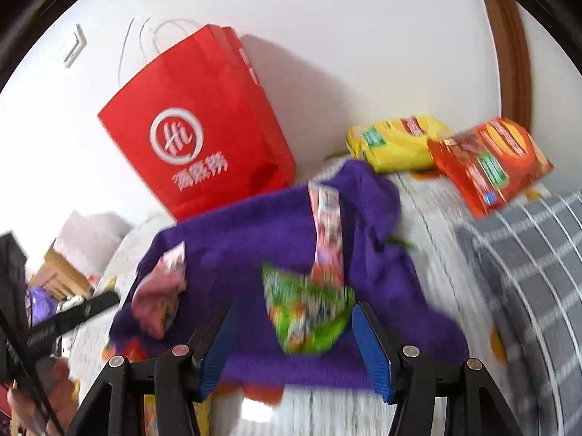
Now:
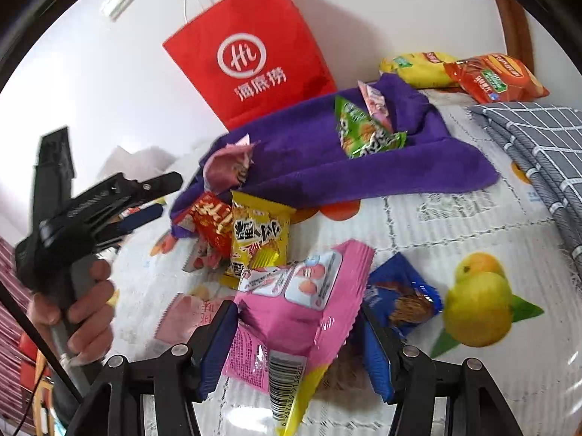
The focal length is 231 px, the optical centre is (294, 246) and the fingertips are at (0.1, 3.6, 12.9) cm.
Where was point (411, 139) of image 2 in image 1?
[366, 294]
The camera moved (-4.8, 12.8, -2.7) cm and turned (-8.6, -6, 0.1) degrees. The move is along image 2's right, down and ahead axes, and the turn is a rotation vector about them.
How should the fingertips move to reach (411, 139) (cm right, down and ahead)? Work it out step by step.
Same point in image 1: (366, 294)
Lens distortion: too large to triangulate
Depth ≈ 19.7 cm
Right of the camera ≈ 12.0 cm
Down from the camera ≈ -11.0 cm
Offset = (right, down, depth) − fingertips = (12.0, -11.0, 19.7) − (0.1, 3.6, 12.9) = (11.9, -14.6, 6.8) cm
Is that point where the fingertips would close? no
